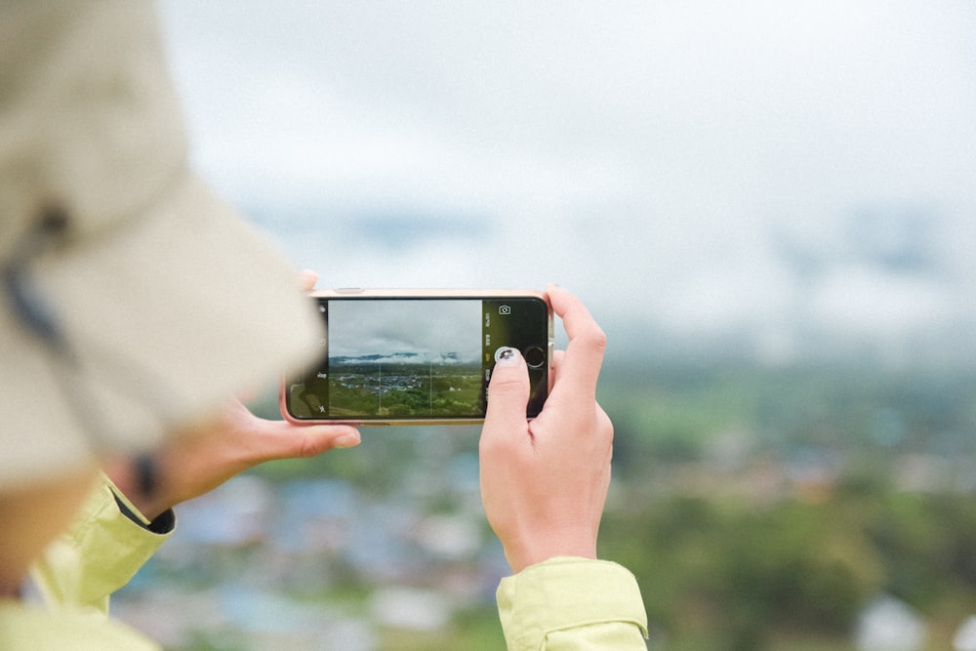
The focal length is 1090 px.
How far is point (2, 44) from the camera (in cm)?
27.4
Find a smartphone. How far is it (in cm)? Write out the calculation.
Position in the image: (417, 355)
Edges: (282, 381), (551, 332)
Span in the image = sqrt((551 - 282)^2 + (381 - 332)^2) = 273 px
Real span ≈ 14.2 cm
Depth = focal length * real span / span in the image = 1090 * 14.2 / 273 = 56.7 cm
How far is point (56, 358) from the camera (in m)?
0.275
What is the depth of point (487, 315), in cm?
57.0
